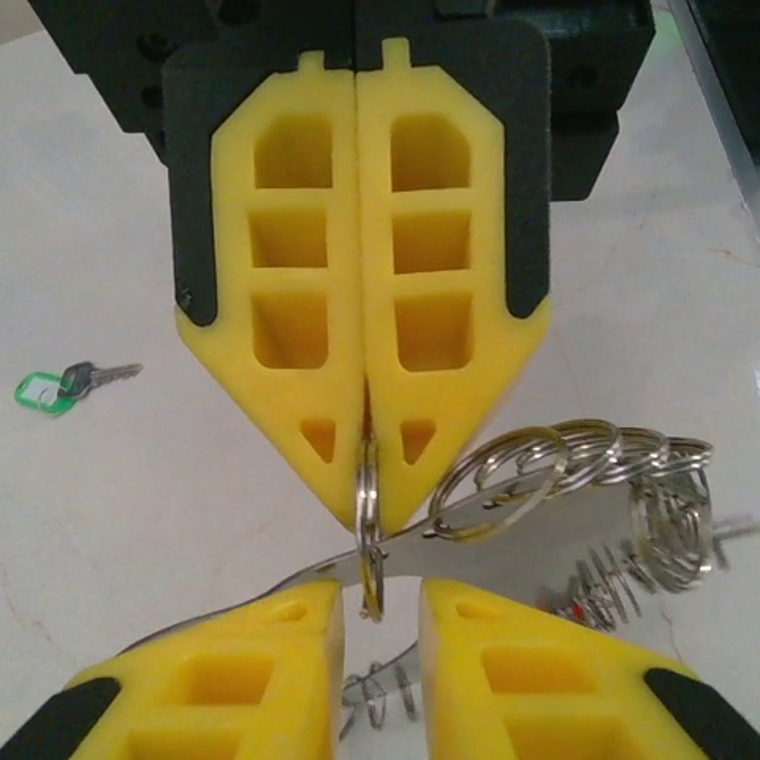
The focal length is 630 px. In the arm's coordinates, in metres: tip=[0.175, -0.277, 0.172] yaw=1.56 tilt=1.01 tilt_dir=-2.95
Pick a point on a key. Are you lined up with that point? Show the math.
Key: at (83, 376)
Going straight down, the gripper lands at: (521, 685)
Offset right in the picture ≈ -0.230 m
Offset up in the picture ≈ 0.168 m
Picture right, in the arm's axes = (cos(yaw), sin(yaw)) = (cos(1.56), sin(1.56)) = (0.011, 1.000)
Picture up, in the arm's axes = (-sin(yaw), cos(yaw)) = (-1.000, 0.011)
Move = offset right · picture right + offset up · picture up = -0.230 · (0.011, 1.000) + 0.168 · (-1.000, 0.011) = (-0.171, -0.228) m
Target = tip + move = (0.175, -0.277) + (-0.171, -0.228) = (0.004, -0.505) m
Length of the move = √((-0.171)² + (-0.228)²) = 0.285 m
Lined up (within 0.02 m)? 0.285 ≥ 0.02, so no
